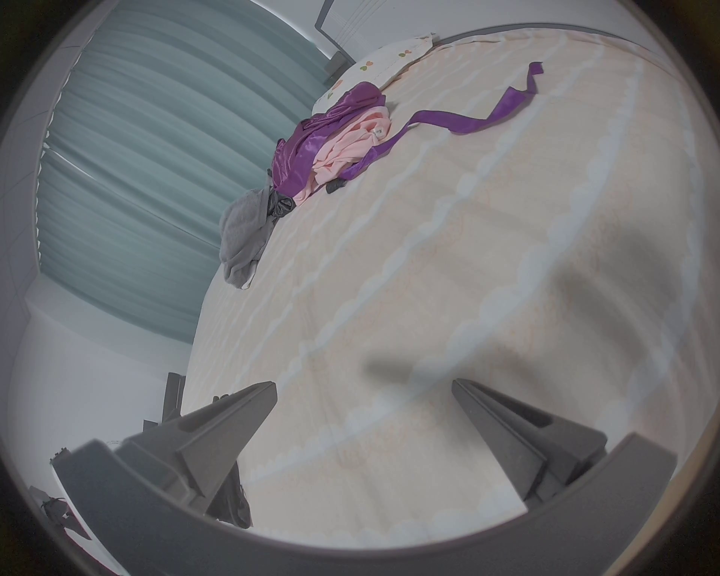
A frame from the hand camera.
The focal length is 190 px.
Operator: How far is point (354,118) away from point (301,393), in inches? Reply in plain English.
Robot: Roughly 14.9 in in a straight line.
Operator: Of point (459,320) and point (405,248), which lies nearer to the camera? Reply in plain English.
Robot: Going with point (459,320).
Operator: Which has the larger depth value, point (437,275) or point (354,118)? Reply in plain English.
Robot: It's point (354,118).
